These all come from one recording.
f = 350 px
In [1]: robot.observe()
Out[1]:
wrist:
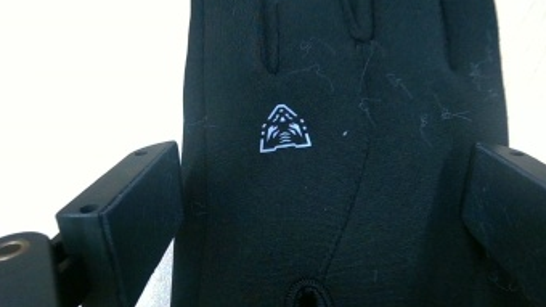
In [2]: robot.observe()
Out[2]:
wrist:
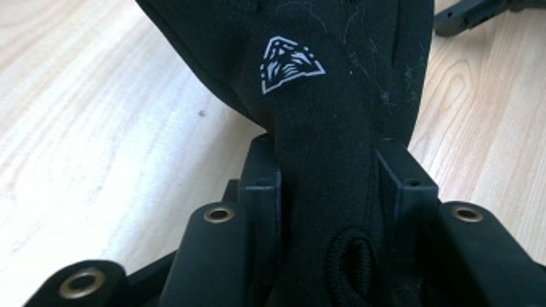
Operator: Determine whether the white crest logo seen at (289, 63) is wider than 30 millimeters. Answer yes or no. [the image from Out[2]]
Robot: no
